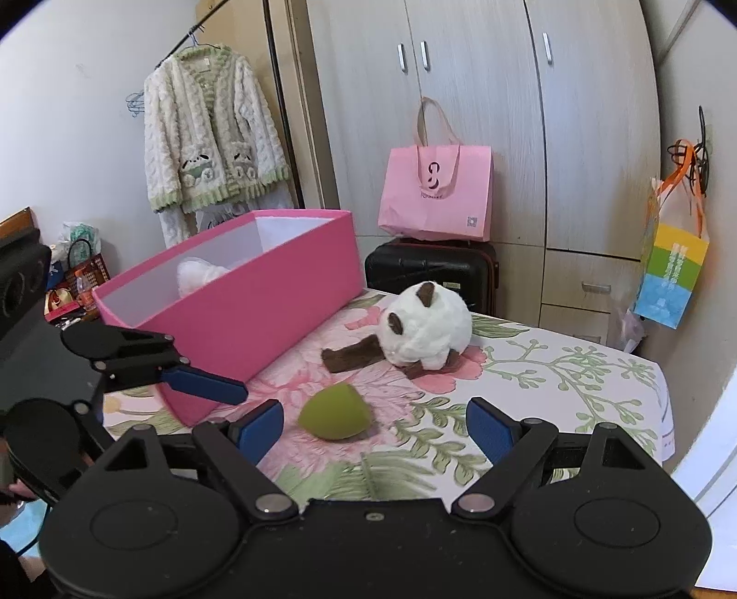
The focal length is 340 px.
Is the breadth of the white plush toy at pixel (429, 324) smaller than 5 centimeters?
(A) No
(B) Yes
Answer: (A)
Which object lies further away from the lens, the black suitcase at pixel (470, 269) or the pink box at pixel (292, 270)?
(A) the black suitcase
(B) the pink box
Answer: (A)
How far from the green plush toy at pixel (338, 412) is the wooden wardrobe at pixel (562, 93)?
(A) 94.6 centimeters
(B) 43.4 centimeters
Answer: (A)
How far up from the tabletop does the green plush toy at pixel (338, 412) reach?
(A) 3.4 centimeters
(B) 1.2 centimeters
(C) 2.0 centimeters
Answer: (A)
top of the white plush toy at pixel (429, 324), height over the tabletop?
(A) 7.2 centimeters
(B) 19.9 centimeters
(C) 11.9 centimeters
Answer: (A)
